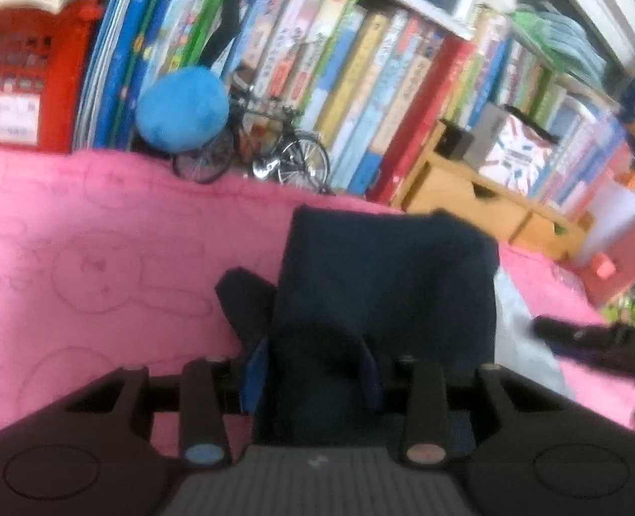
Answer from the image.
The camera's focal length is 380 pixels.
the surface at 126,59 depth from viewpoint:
9.7 inches
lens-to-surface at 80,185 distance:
9.5 inches
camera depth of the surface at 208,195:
12.0 inches
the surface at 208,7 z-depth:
9.7 inches
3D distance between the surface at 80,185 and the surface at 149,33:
5.2 inches
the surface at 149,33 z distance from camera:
9.5 inches
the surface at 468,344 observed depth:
5.7 inches
